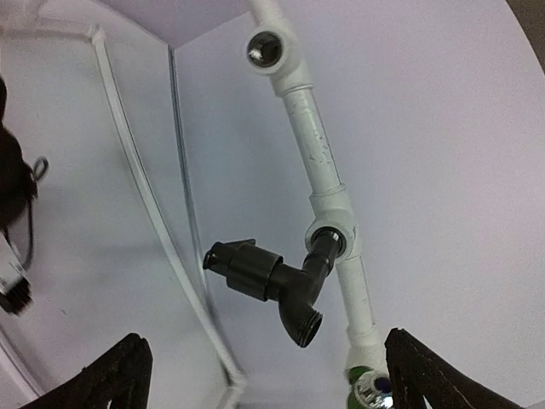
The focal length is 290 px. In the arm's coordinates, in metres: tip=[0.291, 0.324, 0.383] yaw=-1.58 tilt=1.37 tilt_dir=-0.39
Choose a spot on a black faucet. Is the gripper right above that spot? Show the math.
Black faucet: pixel (274, 281)
Going straight down, the gripper lands at: (1, 338)
Error right in the picture ≈ 0.065 m
Error up in the picture ≈ 0.061 m
Picture right, in the arm's axes = (cos(yaw), sin(yaw)) = (cos(-1.58), sin(-1.58)) = (-0.009, -1.000)
Picture up, in the arm's axes = (-sin(yaw), cos(yaw)) = (1.000, -0.009)
Move = error right × picture right + error up × picture up = 0.065 × (-0.009, -1.000) + 0.061 × (1.000, -0.009) = (0.060, -0.066) m
New position = tip + move = (0.291, 0.324) + (0.060, -0.066) = (0.351, 0.258) m
Length of the move = √(0.060² + (-0.066)²) = 0.089 m
Lined up (within 0.02 m)? 0.089 ≥ 0.02, so no
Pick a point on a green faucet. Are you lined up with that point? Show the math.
Green faucet: pixel (364, 386)
Going straight down, the gripper lands at: (1, 338)
Error right in the picture ≈ 0.196 m
Error up in the picture ≈ -0.008 m
Picture right, in the arm's axes = (cos(yaw), sin(yaw)) = (cos(-1.58), sin(-1.58)) = (-0.009, -1.000)
Picture up, in the arm's axes = (-sin(yaw), cos(yaw)) = (1.000, -0.009)
Move = error right × picture right + error up × picture up = 0.196 × (-0.009, -1.000) + (-0.008) × (1.000, -0.009) = (-0.010, -0.196) m
New position = tip + move = (0.291, 0.324) + (-0.010, -0.196) = (0.281, 0.128) m
Length of the move = √((-0.010)² + (-0.196)²) = 0.196 m
Lined up (within 0.02 m)? 0.196 ≥ 0.02, so no
